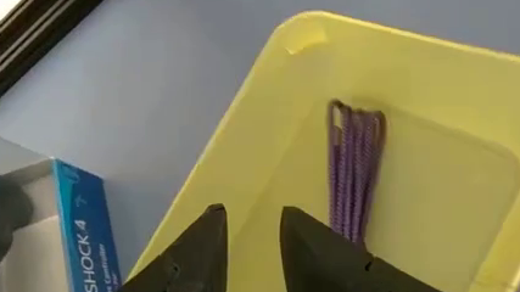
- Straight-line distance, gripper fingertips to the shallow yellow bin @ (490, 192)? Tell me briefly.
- 11.7 cm in a straight line.
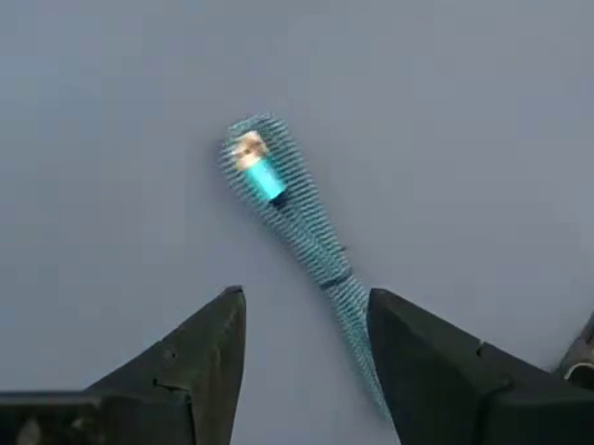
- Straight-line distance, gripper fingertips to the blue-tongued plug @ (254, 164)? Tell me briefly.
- 8.7 cm in a straight line.
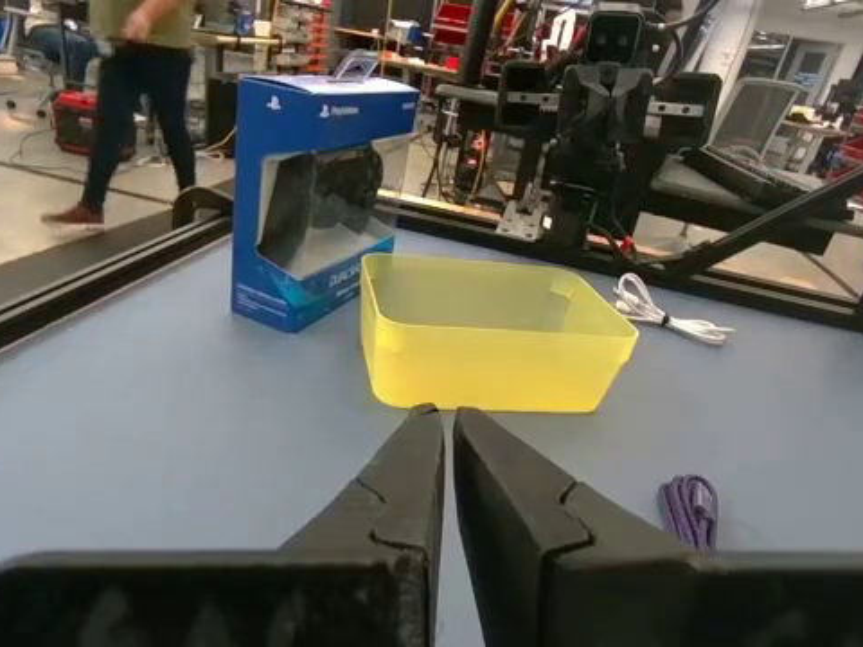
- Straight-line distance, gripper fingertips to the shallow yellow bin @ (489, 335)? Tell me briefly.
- 30.9 cm in a straight line.
